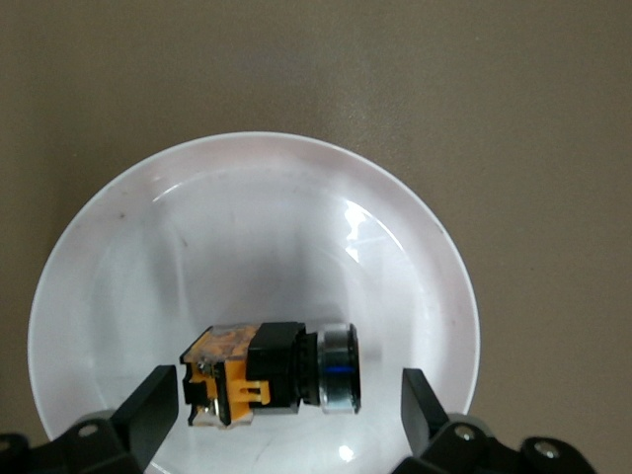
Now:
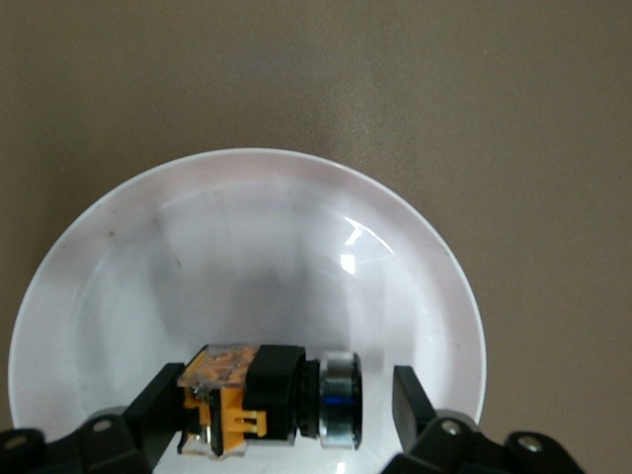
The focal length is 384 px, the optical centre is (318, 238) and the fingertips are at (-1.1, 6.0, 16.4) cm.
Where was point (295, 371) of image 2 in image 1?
[295, 343]
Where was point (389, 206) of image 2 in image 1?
[386, 188]
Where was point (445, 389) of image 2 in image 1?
[441, 364]
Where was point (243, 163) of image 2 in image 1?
[245, 147]
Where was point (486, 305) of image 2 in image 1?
[480, 283]
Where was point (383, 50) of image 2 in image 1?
[379, 38]
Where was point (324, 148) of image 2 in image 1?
[323, 133]
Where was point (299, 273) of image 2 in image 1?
[299, 252]
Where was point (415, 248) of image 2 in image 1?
[411, 228]
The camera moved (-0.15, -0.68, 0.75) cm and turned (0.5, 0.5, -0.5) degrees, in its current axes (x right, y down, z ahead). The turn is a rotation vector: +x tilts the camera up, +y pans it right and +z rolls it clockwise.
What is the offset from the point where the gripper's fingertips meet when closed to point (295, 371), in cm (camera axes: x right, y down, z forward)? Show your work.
Match in image 1: (295, 343)
Lens distortion: small
Without the rotation = (295, 343) rotated by (-0.5, -0.5, 0.5) degrees = (291, 346)
Disparity in y = 346 - 371 = -25 px
Pixels from centre = 346 - 238 = 108 px
Depth = (focal length * move down - pixels from centre * move ahead) / disparity = (384 * (-0.68) - 108 * 0.75) / (-25) = (-261.12 - 81) / (-25) = -342.12 / (-25) = 13.7 cm
Right of the camera = (x - centre x) * depth / focal length = (295 - 318) * 13.7 / 384 = -0.8 cm
Down from the camera = (y - centre y) * depth / focal length = (371 - 238) * 13.7 / 384 = 4.7 cm
From the fingertips = (right, down, depth) - fingertips = (-0.8, 4.7, 13.7) - (-1.1, 6.0, 16.4) = (0.3, -1.3, -2.7) cm
Between the fingers? maybe
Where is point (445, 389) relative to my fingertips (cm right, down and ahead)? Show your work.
Match in image 1: (441, 364)
Lens distortion: small
Without the rotation = (441, 364) rotated by (-0.5, -0.5, 0.5) degrees = (437, 368)
Disparity in y = 368 - 389 = -21 px
Pixels from centre = 368 - 238 = 130 px
Depth = (focal length * move down - pixels from centre * move ahead) / disparity = (384 * (-0.68) - 130 * 0.75) / (-21) = (-261.12 - 97.5) / (-21) = -358.62 / (-21) = 17.1 cm
Right of the camera = (x - centre x) * depth / focal length = (445 - 318) * 17.1 / 384 = 5.7 cm
Down from the camera = (y - centre y) * depth / focal length = (389 - 238) * 17.1 / 384 = 6.7 cm
From the fingertips = (right, down, depth) - fingertips = (5.7, 6.7, 17.1) - (-1.1, 6.0, 16.4) = (6.8, 0.7, 0.7) cm
Between the fingers? no
